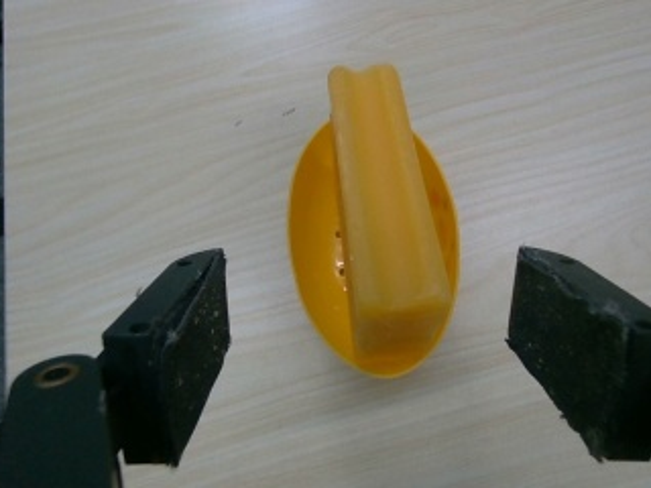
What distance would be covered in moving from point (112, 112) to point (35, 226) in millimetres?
86

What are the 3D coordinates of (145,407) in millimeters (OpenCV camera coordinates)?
(-27, 25, 67)

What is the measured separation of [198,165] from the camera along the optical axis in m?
0.274

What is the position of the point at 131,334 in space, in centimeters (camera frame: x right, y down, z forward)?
(-2.9, 1.3, 6.6)

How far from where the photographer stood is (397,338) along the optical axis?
0.152 meters

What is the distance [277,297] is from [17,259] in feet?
0.519

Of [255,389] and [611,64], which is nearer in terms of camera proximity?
[255,389]

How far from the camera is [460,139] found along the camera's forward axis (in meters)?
0.269

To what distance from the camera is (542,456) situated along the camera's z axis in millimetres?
214

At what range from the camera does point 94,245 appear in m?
0.262

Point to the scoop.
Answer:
(383, 232)

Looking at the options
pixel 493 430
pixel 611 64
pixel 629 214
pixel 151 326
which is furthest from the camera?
pixel 611 64

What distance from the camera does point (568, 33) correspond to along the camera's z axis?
0.288 metres

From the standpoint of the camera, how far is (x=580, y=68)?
279 millimetres

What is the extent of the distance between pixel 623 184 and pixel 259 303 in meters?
0.223

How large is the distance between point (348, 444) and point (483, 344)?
0.284ft

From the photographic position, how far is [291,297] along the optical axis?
0.246m

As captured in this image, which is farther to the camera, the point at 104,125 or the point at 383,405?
the point at 104,125
